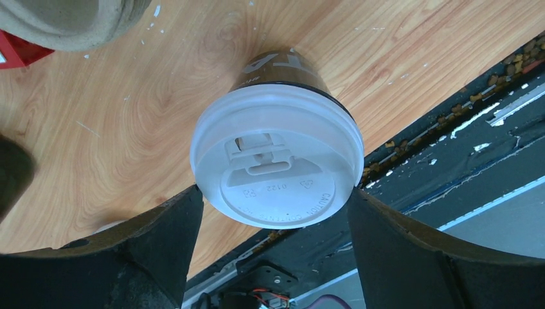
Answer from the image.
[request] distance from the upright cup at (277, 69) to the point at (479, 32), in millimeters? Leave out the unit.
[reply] 157
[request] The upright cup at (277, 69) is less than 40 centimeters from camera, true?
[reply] yes
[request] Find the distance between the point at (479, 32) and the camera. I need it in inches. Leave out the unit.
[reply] 7.8
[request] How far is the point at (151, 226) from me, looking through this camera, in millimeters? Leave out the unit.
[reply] 87
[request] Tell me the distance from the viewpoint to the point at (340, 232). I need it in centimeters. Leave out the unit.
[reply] 34.4
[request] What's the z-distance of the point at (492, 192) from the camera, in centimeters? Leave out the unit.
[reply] 29.4
